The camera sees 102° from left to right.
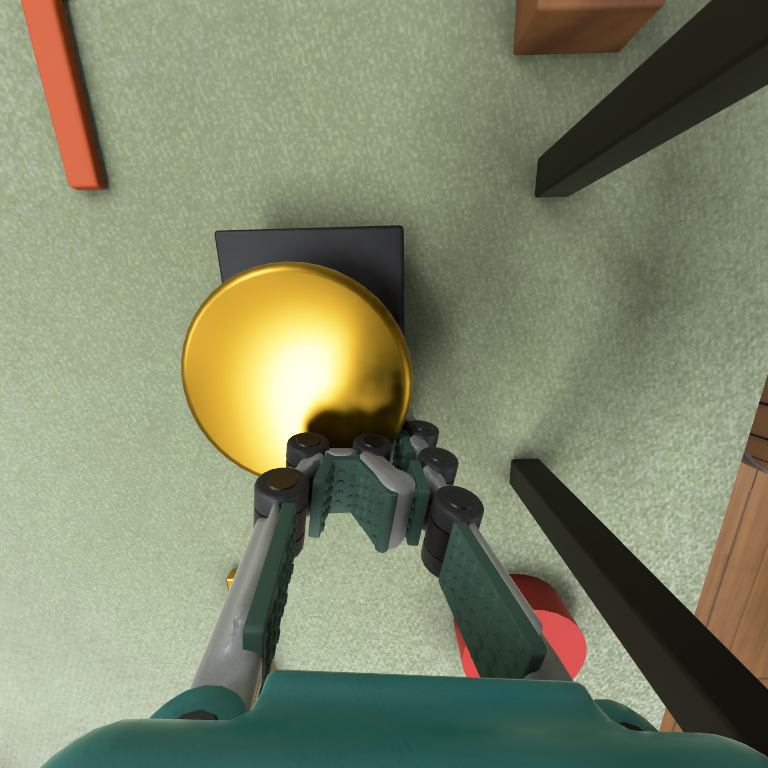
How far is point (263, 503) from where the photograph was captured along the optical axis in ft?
0.269

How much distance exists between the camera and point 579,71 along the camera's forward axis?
0.174 metres

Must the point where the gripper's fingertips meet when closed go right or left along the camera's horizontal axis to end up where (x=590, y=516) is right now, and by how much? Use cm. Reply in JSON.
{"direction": "right", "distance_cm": 11.6}

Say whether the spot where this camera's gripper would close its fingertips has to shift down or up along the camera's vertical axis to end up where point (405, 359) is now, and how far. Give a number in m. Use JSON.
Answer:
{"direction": "up", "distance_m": 0.034}

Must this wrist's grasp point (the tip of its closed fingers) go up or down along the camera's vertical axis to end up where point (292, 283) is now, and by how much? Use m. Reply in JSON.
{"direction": "up", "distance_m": 0.060}

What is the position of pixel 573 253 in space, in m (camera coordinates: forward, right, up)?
(0.199, 0.123, 0.084)

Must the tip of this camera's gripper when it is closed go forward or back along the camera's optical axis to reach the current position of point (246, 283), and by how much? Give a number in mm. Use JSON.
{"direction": "back", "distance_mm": 40}

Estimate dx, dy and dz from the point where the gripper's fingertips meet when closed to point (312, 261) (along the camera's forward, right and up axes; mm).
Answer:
(0, -33, 84)

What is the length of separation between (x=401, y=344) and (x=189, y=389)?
0.083 metres

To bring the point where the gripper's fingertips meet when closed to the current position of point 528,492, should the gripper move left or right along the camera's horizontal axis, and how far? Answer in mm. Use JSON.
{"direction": "right", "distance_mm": 99}

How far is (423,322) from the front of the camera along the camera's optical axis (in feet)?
0.688

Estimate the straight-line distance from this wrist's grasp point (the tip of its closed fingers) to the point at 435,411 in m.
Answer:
0.088

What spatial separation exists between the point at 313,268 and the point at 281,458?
2.95 inches

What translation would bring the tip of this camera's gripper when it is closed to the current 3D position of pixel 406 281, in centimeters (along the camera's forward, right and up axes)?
(5.5, 1.6, 9.3)

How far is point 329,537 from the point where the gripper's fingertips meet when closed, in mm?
154

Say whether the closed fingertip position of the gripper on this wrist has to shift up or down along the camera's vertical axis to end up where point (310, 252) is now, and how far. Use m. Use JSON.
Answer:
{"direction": "up", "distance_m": 0.088}

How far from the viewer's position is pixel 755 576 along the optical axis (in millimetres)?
1336

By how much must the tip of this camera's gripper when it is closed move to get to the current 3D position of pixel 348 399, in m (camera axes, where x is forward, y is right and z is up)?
(-0.029, -0.013, 0.019)

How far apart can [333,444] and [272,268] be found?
69mm

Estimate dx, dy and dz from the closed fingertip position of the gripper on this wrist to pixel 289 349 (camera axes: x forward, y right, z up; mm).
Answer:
(-34, -34, 38)
